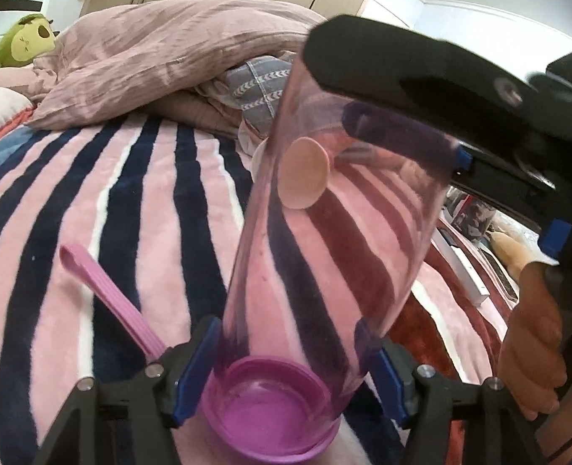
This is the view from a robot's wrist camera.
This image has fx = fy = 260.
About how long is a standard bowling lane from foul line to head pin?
It is about 18.3 metres, or 60 feet, long.
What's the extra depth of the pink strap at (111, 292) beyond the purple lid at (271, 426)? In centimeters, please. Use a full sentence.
The pink strap at (111, 292) is more remote from the camera than the purple lid at (271, 426) by 3.3cm.
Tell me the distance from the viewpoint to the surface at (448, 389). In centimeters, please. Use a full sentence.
The surface at (448, 389) lies at roughly 5.9cm from the camera.
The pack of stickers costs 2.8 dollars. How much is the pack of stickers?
The pack of stickers costs 2.8 dollars.
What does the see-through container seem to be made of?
Clear, pinkish plastic
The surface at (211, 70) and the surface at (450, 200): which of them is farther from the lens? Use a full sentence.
For the surface at (211, 70) versus the surface at (450, 200), the deeper object is the surface at (450, 200).
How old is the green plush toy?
Can't tell from the photo
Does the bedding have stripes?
Yes, the bedding is striped.
